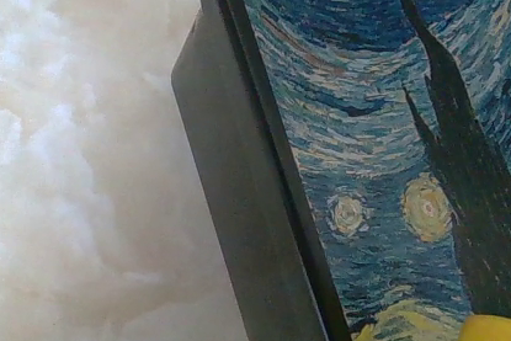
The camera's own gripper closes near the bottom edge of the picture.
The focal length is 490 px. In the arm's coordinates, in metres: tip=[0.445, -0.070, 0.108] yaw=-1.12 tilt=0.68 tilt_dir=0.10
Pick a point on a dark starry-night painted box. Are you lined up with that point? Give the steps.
Dark starry-night painted box: pixel (393, 74)
Spot straight below the gripper: (148, 294)
Error right in the image ≈ 0.047 m
Error up in the image ≈ 0.060 m
Image right, in the arm's axes = (cos(yaw), sin(yaw)) = (cos(-1.12), sin(-1.12)) = (0.436, -0.900)
Image up, in the arm's axes = (-sin(yaw), cos(yaw)) = (0.900, 0.436)
Move = error right × image right + error up × image up = 0.047 × (0.436, -0.900) + 0.060 × (0.900, 0.436) = (0.074, -0.016) m
Goal = tip + move = (0.445, -0.070) + (0.074, -0.016) = (0.519, -0.086) m
Distance to move = √(0.074² + (-0.016)²) = 0.076 m
Lined up (within 0.02 m)? 0.076 ≥ 0.02, so no
